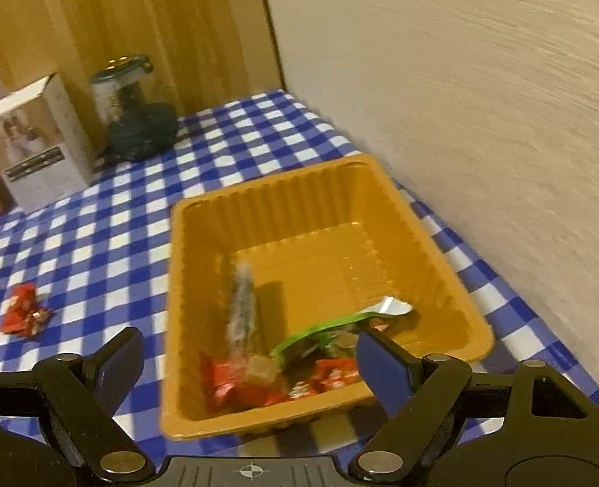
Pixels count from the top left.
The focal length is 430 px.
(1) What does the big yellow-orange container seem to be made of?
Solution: It seems to be made of molded plastic.
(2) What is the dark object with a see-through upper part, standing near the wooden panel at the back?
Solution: It looks like a small kitchen appliance, perhaps a coffee maker or chopper.
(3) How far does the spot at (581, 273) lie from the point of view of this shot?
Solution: about 270 mm
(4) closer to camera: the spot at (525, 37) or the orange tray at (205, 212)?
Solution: the spot at (525, 37)
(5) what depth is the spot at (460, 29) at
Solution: about 301 mm
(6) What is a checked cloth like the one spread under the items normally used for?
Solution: Covering a table
